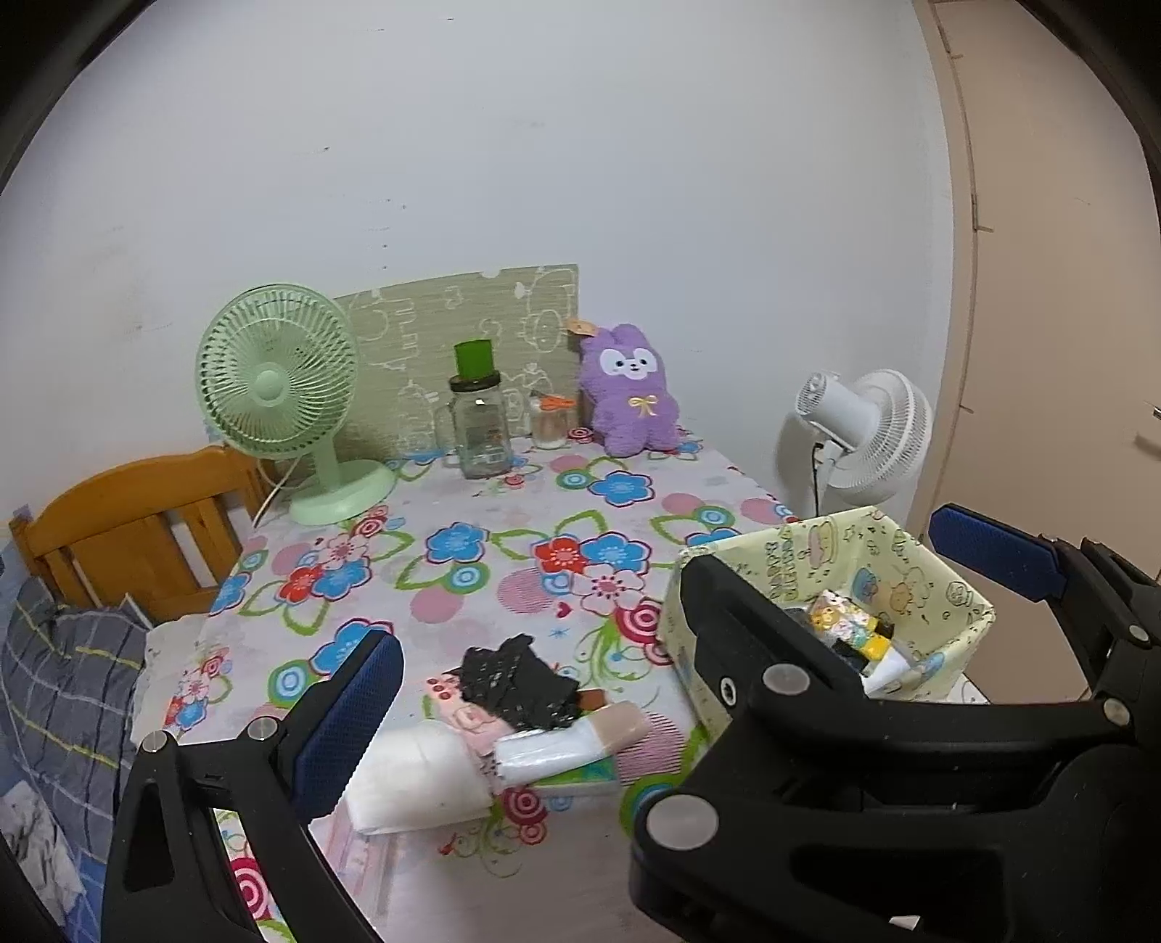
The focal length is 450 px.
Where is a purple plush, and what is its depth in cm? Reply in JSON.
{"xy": [622, 371], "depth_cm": 64.5}
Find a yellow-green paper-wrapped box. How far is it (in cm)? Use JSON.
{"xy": [860, 555], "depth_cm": 33.6}
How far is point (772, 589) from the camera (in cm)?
32.2
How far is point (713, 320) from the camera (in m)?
0.749
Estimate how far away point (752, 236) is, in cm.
68.2
